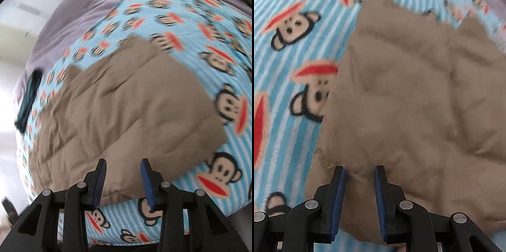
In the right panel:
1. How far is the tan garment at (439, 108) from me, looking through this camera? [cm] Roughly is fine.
Depth: 14 centimetres.
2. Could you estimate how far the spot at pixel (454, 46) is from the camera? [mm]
About 173 millimetres from the camera.
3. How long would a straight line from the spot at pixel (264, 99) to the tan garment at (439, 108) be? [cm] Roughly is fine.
It's about 18 centimetres.
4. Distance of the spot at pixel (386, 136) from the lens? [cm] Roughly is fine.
13 centimetres.
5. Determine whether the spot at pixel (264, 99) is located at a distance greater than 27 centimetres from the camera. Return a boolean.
false
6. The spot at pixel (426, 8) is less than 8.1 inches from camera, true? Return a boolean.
false
